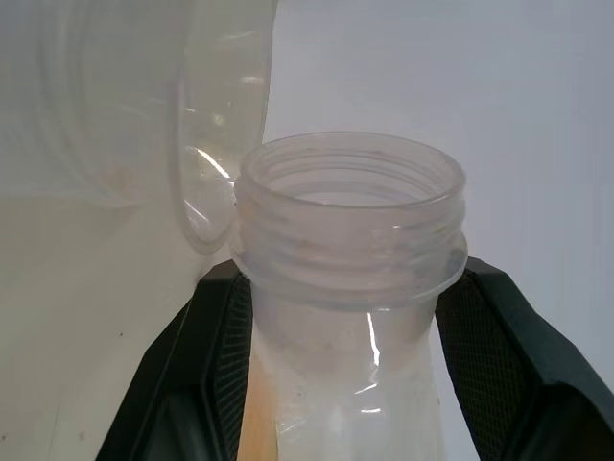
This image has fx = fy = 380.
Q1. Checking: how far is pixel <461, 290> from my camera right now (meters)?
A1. 0.08m

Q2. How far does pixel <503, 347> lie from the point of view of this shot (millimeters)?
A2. 63mm

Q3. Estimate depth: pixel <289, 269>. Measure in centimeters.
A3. 7cm

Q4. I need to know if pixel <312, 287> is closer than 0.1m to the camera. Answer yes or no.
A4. yes

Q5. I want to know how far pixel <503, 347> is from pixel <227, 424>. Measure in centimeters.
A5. 5cm

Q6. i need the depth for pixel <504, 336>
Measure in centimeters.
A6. 6cm

